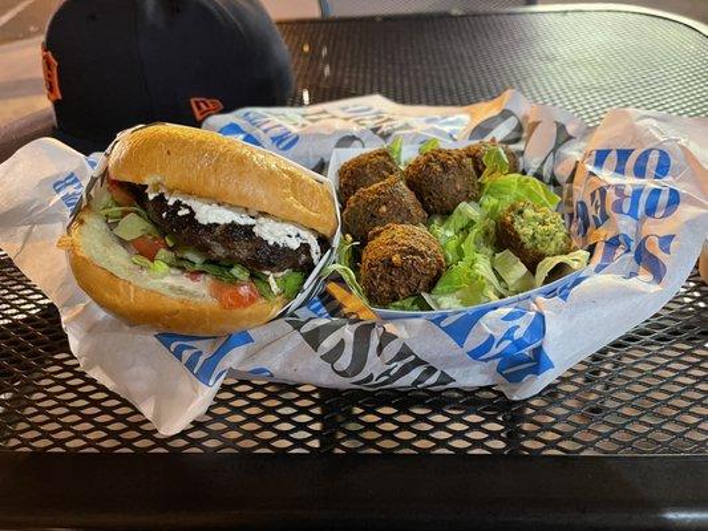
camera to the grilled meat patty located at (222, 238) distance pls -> 50.4 centimeters
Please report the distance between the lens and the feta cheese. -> 50.7 centimeters
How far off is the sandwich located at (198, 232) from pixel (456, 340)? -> 12.2 centimeters
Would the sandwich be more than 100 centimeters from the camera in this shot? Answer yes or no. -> No
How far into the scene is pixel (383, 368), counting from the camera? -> 46.6 centimeters
